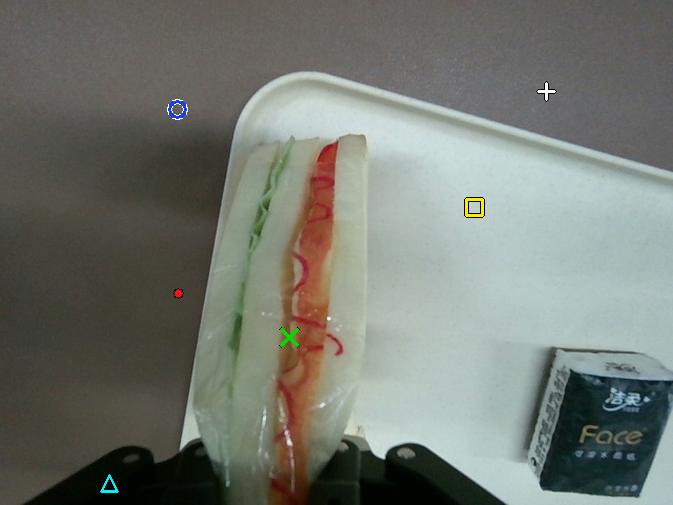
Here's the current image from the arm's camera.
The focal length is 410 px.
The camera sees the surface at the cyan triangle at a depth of 9.4cm.
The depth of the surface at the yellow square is 20.0cm.
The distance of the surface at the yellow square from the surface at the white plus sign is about 6.1cm.
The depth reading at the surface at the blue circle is 18.8cm.
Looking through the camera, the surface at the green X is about 10.9cm away.
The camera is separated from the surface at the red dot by 21.3cm.
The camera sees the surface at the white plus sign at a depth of 18.5cm.
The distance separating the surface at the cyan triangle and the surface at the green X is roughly 5.3cm.
